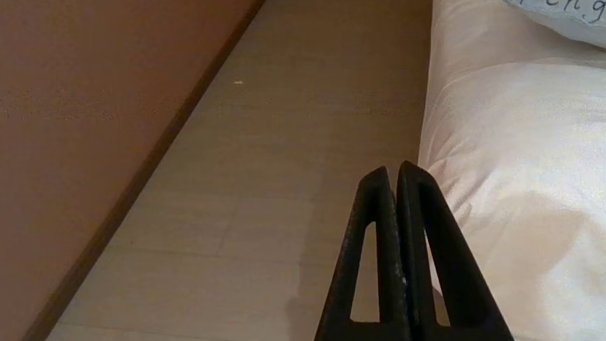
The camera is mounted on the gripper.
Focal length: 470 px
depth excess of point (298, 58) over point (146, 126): 38 cm
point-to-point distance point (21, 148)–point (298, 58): 95 cm
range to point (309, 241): 104 cm
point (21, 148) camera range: 88 cm
